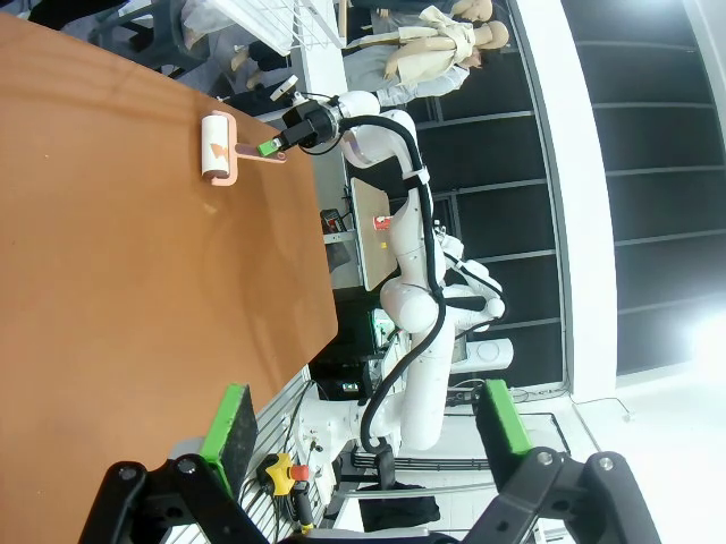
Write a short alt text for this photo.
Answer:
A white robot arm reaches over an orange-brown tabletop in a lab, seen sideways from a gripper camera.
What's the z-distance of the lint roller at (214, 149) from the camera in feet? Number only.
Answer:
2.0
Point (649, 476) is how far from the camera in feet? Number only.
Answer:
7.7
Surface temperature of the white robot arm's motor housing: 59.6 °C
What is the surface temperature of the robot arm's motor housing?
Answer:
The motor housing's surface temperature is 59.6 °C.
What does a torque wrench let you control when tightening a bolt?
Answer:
How much turning force is applied
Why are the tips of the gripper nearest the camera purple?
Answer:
They aren't purple; the pads on those gripper fingers are green.
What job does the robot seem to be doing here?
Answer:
Handling a lint roller
